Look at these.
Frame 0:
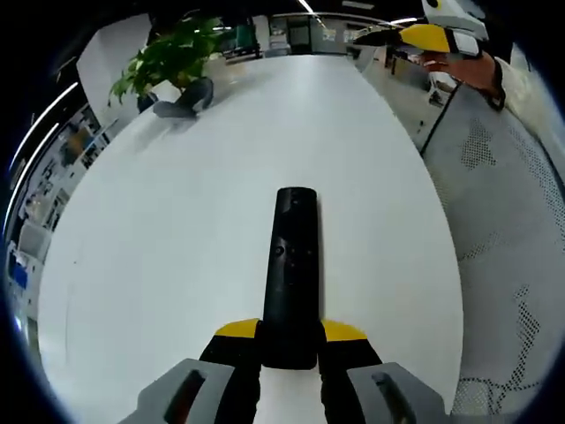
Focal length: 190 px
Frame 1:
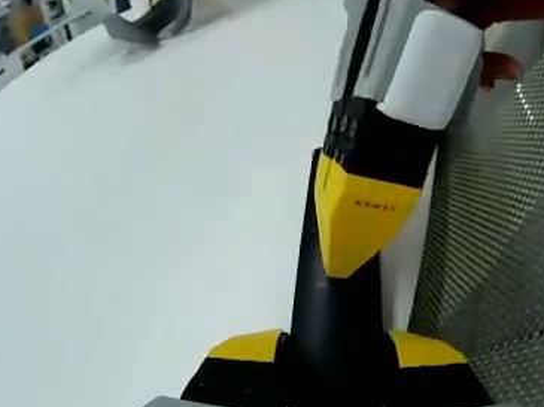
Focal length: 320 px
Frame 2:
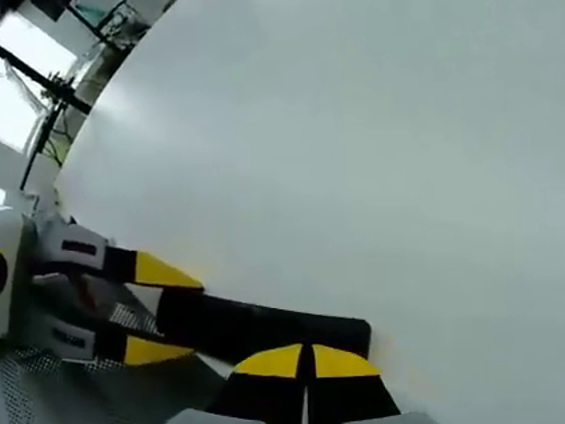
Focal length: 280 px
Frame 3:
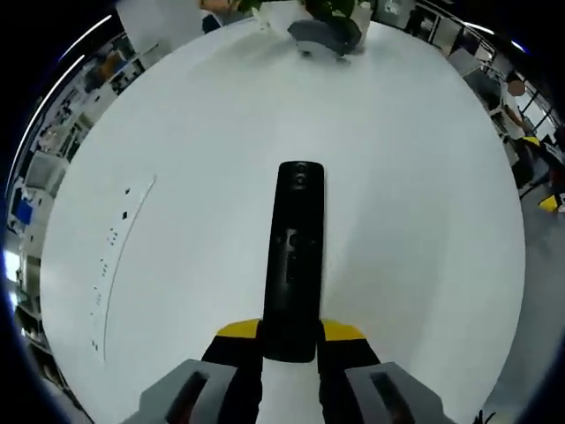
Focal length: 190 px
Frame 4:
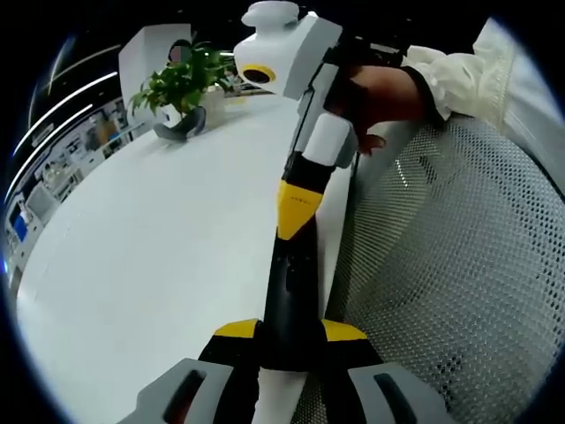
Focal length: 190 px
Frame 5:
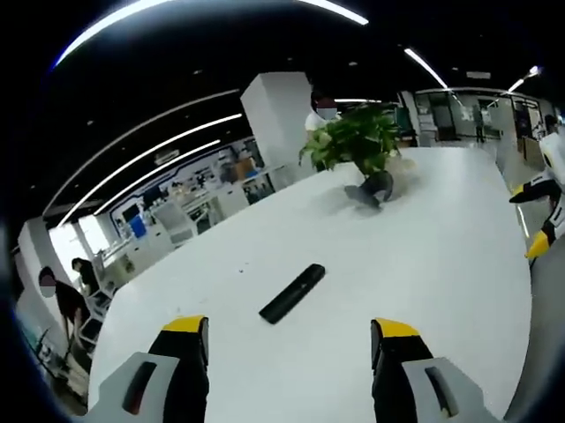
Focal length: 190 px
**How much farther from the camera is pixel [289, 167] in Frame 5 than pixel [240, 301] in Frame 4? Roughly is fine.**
285 cm.

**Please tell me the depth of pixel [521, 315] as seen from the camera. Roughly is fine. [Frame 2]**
Approx. 9 cm.

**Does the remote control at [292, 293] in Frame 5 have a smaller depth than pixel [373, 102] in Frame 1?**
No.

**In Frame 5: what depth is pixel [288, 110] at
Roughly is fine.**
Approx. 272 cm.

